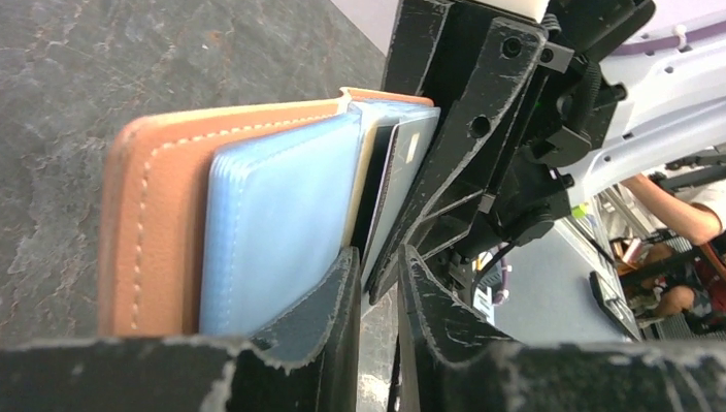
Operator: How far apart are the spot at (679, 288) and the spot at (204, 106) in real space, point to point?
(A) 3632 millimeters (B) 6369 millimeters (C) 2072 millimeters
Robot: (A) 3632 millimeters
Operator: what is distance of the spot at (720, 303) to the camera
(A) 1414 millimeters (B) 2955 millimeters
Robot: (B) 2955 millimeters
Operator: Where along the depth axis is the spot at (611, 152), counting from the camera?
(A) 177 millimeters (B) 382 millimeters
Robot: (B) 382 millimeters
Operator: Depth of the spot at (316, 272) from the viewer?
(A) 123 millimeters (B) 212 millimeters (C) 623 millimeters (D) 363 millimeters
Robot: (A) 123 millimeters
Operator: How far away from the viewer does the spot at (531, 76) sit?
(A) 338 millimeters (B) 102 millimeters (C) 56 millimeters (D) 185 millimeters
Robot: (D) 185 millimeters
Operator: Range to the spot at (645, 314)?
(A) 3342 millimeters (B) 896 millimeters (C) 1730 millimeters
Robot: (A) 3342 millimeters
Operator: What distance separates the spot at (531, 76) from the spot at (316, 272)?
(A) 226 millimeters (B) 128 millimeters
Robot: (B) 128 millimeters
Operator: which one closer to camera, the spot at (204, 106) or the spot at (679, 288)?
(A) the spot at (679, 288) (B) the spot at (204, 106)
Robot: (B) the spot at (204, 106)
